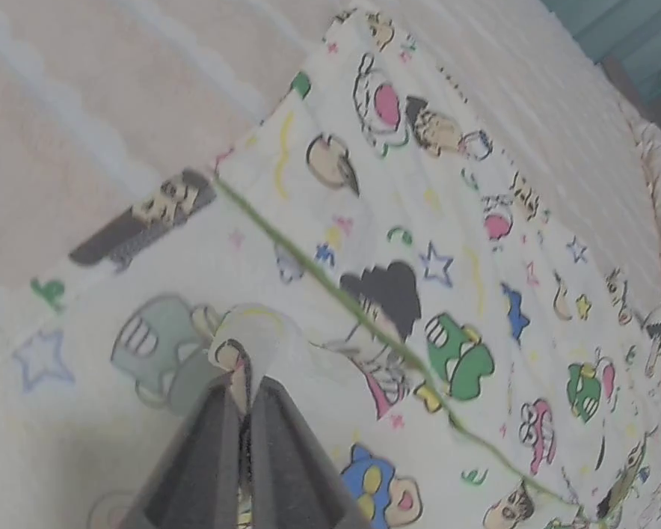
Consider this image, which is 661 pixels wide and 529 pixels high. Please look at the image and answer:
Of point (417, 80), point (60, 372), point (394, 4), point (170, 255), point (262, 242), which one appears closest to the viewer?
point (60, 372)

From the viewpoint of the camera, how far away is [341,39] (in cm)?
22.4

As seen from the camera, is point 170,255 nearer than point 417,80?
Yes

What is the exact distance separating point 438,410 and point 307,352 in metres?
0.082

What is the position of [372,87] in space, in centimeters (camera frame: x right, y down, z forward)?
(3.0, -11.0, 23.2)

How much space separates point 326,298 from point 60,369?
0.362ft

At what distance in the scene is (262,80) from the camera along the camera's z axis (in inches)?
7.67

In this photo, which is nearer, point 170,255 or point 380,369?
point 170,255

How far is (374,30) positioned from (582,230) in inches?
12.32

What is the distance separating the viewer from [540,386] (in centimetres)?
26.9

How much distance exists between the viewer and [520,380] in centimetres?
25.4

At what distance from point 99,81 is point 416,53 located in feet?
0.779

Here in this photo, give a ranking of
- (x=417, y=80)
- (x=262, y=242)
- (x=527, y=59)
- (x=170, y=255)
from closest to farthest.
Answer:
(x=170, y=255) < (x=262, y=242) < (x=417, y=80) < (x=527, y=59)

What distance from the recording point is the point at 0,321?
100 mm

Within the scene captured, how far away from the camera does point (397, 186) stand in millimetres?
228

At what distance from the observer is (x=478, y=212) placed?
0.851ft

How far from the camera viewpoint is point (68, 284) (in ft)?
0.384

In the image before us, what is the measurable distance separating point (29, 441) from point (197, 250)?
0.092m

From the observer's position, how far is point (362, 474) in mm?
172

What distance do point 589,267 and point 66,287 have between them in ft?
1.347

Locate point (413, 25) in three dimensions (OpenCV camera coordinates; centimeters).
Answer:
(8.7, -21.7, 32.2)

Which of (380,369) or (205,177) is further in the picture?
(380,369)

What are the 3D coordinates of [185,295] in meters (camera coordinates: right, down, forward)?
(-0.054, 0.013, 0.141)
